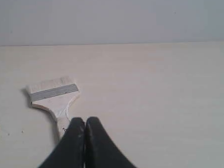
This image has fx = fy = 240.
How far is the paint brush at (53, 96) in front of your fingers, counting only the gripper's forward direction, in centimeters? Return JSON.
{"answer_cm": 33.5}
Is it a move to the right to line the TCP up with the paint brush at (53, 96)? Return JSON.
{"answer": false}
